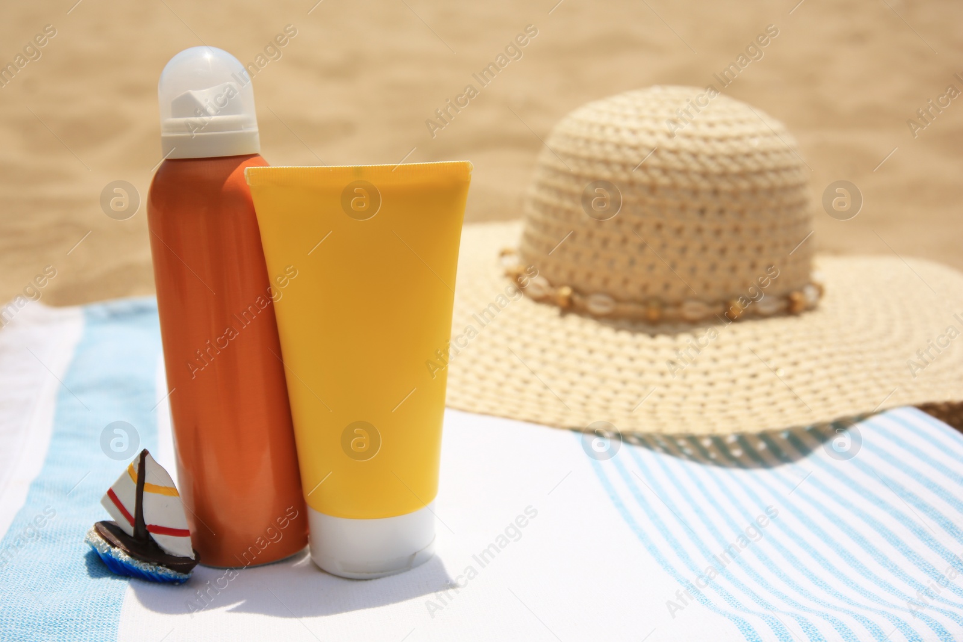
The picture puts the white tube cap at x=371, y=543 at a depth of 37.4 cm.
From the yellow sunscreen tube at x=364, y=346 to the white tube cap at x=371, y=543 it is 8.0 cm.
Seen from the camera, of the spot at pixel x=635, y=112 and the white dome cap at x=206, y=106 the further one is the spot at pixel x=635, y=112.
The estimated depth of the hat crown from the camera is 56.9 cm.
